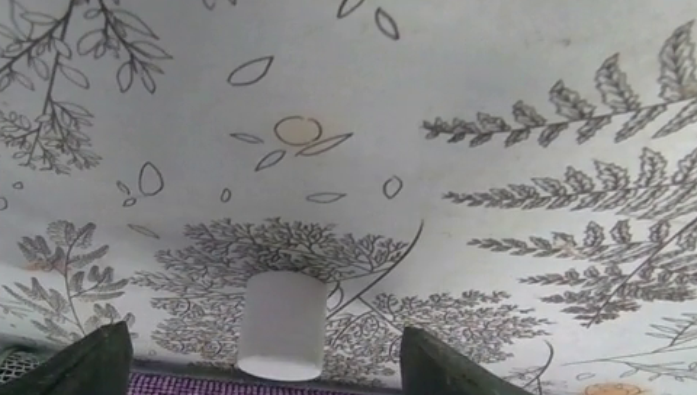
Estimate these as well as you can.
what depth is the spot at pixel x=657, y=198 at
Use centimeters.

10.9 cm

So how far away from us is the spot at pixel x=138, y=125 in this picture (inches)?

3.8 in

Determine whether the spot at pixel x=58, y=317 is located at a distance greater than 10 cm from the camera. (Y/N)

Y

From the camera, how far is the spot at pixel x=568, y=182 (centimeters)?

10.6 cm

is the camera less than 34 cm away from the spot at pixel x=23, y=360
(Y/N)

Y

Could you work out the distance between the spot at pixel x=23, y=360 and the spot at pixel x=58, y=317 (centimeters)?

3.5 cm

